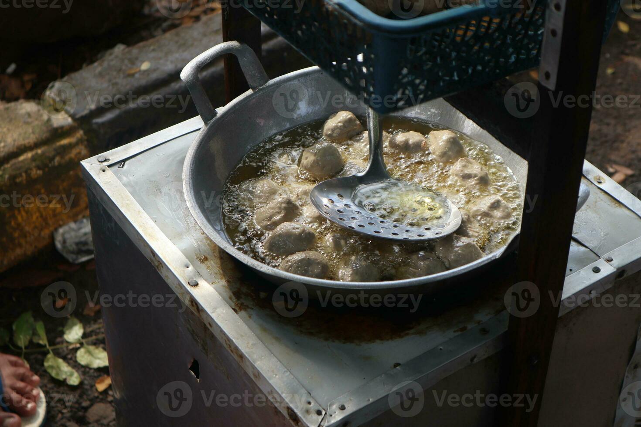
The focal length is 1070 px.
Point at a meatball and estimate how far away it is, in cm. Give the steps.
Pixel: (290, 238)
Endpoints: (264, 244), (315, 234)
Apparent size = sqrt((315 - 264)**2 + (244 - 234)**2) = 52 px
Actual size ~ 5.3 cm
Depth = focal length * actual size / apparent size = 1070 * 5.3 / 52 = 109.1 cm
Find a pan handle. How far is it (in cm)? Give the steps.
Pixel: (211, 54)
Endpoints: (189, 91), (255, 55)
Apparent size = sqrt((255 - 189)**2 + (91 - 55)**2) = 75 px
Actual size ~ 8.2 cm
Depth = focal length * actual size / apparent size = 1070 * 8.2 / 75 = 117.0 cm
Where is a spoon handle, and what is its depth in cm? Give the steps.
Pixel: (375, 148)
Endpoints: (372, 109), (379, 178)
Apparent size = sqrt((379 - 372)**2 + (178 - 109)**2) = 69 px
Actual size ~ 7.6 cm
Depth = focal length * actual size / apparent size = 1070 * 7.6 / 69 = 117.9 cm
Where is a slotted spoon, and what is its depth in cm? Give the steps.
Pixel: (380, 181)
Endpoints: (320, 182), (455, 228)
Apparent size = sqrt((455 - 320)**2 + (228 - 182)**2) = 143 px
Actual size ~ 15.1 cm
Depth = focal length * actual size / apparent size = 1070 * 15.1 / 143 = 113.0 cm
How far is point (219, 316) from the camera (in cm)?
103.5
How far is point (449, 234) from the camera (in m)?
1.080
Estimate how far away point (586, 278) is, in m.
1.065
